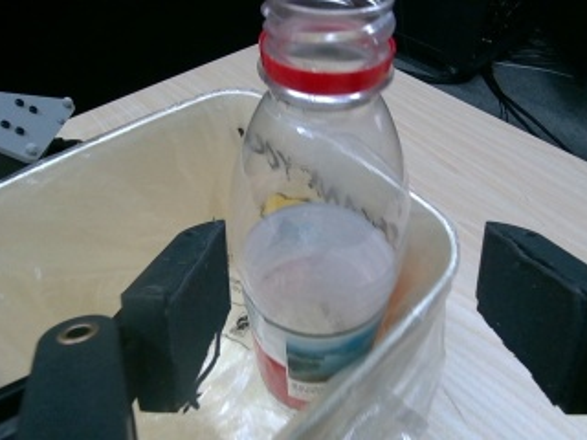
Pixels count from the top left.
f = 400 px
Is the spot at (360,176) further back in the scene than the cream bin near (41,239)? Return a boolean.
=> false
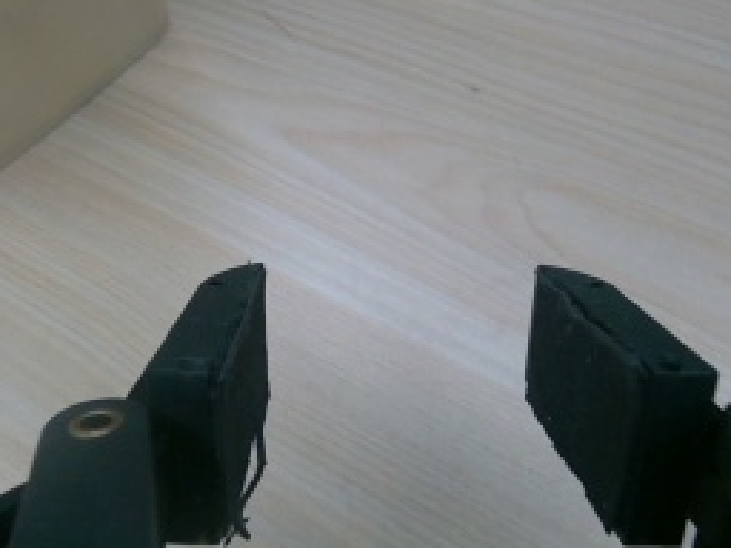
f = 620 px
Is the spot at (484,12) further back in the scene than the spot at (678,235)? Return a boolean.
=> true
